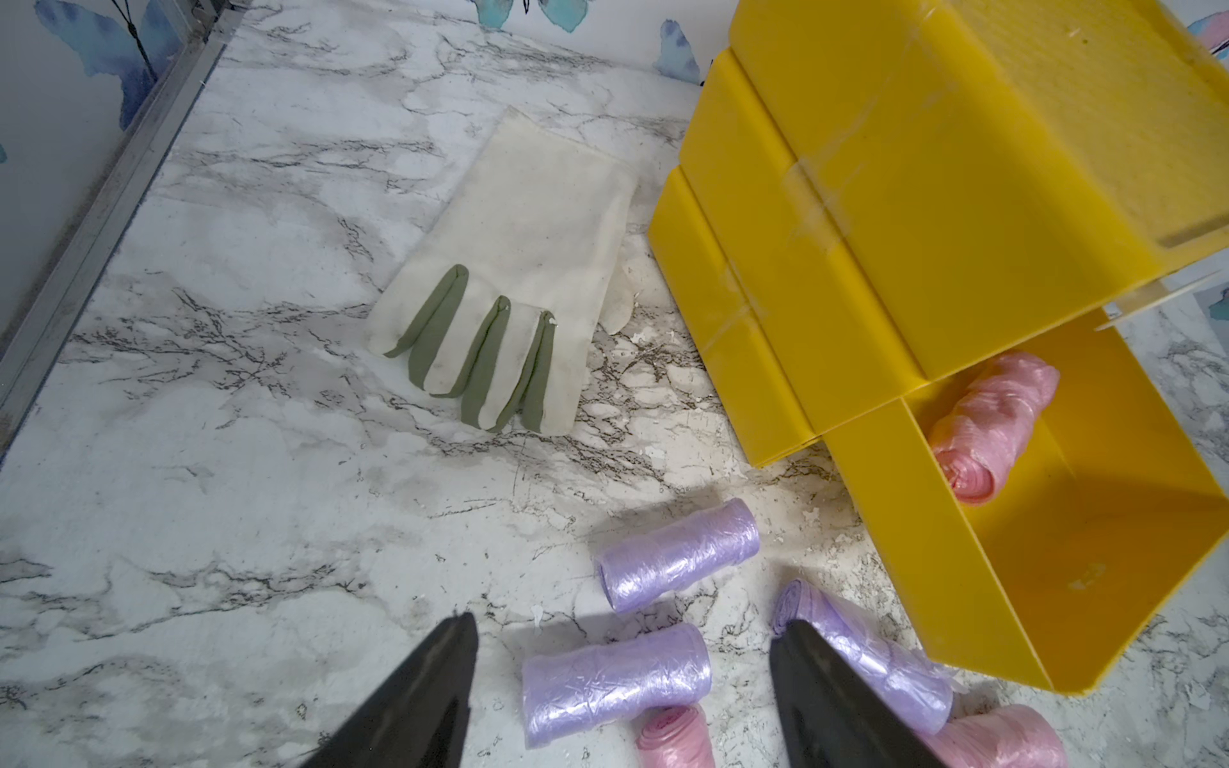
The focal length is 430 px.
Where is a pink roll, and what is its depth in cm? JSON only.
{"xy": [672, 742], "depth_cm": 22.2}
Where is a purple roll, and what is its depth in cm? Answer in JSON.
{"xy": [591, 686], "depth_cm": 22.1}
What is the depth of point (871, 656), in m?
0.254
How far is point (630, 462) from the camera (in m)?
0.296
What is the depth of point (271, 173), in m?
0.312
